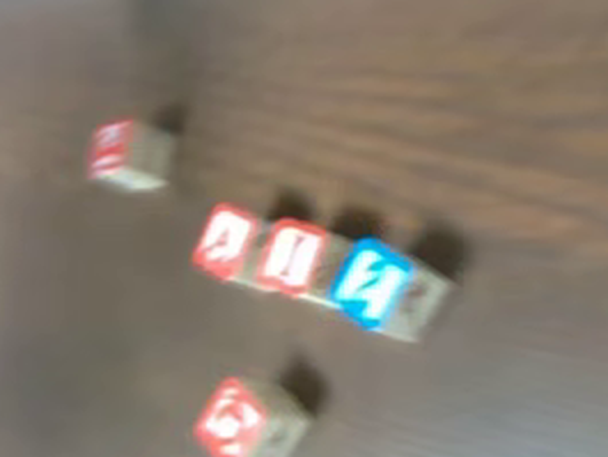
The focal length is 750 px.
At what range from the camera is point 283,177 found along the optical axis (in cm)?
38.8

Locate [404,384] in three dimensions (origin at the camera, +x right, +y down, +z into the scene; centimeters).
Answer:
(4.2, 6.5, 30.6)

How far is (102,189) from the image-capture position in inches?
19.44

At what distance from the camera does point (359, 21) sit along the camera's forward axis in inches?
15.05

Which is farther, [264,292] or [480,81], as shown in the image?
[264,292]

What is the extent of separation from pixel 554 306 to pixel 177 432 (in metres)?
0.212

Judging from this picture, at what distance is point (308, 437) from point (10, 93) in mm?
394

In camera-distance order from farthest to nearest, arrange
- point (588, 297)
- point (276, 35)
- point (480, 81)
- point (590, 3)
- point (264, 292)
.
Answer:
point (276, 35) > point (264, 292) > point (480, 81) > point (590, 3) > point (588, 297)

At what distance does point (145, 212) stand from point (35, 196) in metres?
0.123

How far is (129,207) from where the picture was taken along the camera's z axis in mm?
470

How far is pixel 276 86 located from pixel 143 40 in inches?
5.33

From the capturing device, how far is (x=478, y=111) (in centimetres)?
31.8

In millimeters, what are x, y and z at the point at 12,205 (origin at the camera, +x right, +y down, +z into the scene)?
(-194, -14, 561)

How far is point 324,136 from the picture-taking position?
377 mm

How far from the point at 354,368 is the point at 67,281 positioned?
0.773 ft

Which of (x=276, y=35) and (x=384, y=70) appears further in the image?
(x=276, y=35)

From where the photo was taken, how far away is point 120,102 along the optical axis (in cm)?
50.6

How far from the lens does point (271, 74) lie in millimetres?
416

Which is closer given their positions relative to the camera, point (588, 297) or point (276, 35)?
point (588, 297)

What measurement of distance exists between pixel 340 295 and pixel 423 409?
58 mm

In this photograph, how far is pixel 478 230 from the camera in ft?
0.988

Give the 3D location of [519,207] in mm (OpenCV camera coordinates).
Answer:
(87, -9, 291)

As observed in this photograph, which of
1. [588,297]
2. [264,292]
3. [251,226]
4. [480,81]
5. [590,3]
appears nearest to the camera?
[588,297]
